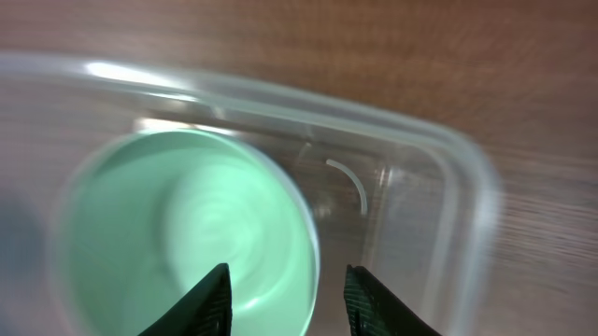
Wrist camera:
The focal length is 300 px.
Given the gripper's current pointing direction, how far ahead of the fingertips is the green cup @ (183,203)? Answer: 89 millimeters ahead.
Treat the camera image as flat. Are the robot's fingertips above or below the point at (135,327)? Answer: The robot's fingertips appear above the point at (135,327) in the camera image.
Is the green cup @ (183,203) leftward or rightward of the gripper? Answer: Confirmed: left.
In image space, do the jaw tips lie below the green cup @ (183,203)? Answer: Yes.
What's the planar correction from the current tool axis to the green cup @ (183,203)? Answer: Go 71 millimeters to the left and 28 millimeters down.
